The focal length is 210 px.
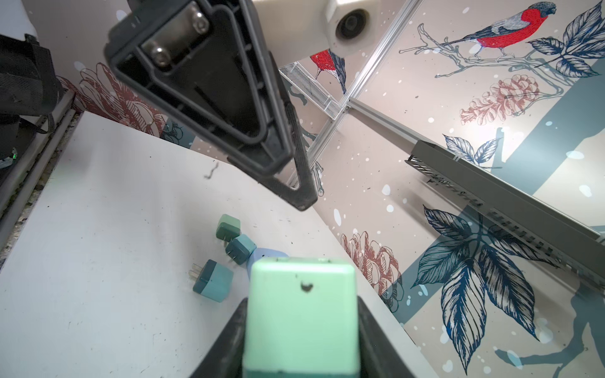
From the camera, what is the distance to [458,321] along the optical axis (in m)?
0.53

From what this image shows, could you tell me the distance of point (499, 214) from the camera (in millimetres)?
404

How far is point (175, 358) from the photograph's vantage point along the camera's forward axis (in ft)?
0.76

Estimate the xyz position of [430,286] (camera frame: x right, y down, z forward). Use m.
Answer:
(0.354, 0.258, 0.581)

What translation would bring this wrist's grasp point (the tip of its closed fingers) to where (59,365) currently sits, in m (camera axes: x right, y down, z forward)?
(-0.205, 0.093, 0.086)

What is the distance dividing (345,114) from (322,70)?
203 millimetres

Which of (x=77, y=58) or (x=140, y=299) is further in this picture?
(x=77, y=58)

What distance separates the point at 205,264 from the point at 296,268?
29.6cm

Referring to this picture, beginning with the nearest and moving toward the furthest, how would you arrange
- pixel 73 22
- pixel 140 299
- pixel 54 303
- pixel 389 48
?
pixel 54 303
pixel 140 299
pixel 73 22
pixel 389 48

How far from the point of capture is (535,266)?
46.9 centimetres

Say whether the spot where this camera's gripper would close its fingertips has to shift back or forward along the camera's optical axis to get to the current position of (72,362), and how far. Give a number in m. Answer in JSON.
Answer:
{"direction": "forward", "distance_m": 0.091}

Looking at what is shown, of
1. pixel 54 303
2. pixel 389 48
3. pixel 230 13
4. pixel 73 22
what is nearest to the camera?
pixel 230 13

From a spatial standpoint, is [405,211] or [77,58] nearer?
[77,58]

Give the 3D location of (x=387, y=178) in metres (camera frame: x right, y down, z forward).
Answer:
(0.297, -0.023, 0.736)

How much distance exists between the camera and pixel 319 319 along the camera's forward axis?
0.240 feet

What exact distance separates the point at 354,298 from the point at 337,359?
0.064 ft

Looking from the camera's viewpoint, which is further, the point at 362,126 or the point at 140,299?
the point at 362,126

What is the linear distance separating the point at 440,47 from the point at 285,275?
915 mm

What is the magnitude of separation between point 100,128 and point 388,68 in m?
0.90

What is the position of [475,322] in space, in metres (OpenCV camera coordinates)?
(0.416, 0.307, 0.508)

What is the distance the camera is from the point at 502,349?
1.539 ft

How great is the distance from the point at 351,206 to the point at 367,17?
701 millimetres

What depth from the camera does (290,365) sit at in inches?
2.68

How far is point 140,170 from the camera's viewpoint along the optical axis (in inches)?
16.83

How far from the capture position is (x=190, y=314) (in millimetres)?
275

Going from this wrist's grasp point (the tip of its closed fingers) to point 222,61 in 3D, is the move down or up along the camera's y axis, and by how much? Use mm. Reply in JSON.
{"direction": "up", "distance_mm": 105}

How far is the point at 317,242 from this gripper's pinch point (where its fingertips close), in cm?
57.8
